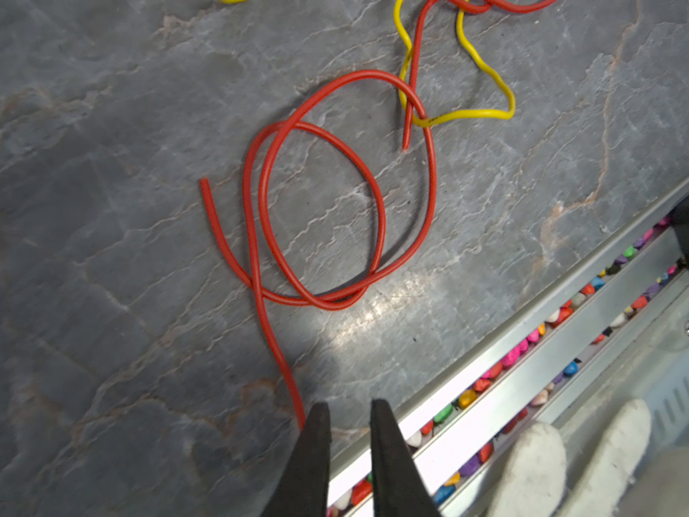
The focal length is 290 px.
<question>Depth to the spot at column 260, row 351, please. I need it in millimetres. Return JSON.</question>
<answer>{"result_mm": 118}</answer>
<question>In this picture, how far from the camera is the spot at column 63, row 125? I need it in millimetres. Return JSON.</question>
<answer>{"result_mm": 100}</answer>
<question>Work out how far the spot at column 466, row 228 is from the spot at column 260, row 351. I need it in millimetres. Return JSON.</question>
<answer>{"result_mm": 110}</answer>
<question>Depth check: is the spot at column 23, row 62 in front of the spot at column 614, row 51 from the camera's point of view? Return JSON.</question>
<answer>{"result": true}</answer>
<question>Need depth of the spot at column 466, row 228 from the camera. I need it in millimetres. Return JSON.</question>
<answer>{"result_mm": 145}</answer>
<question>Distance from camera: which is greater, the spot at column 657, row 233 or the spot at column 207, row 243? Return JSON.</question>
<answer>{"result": "spot at column 657, row 233"}</answer>
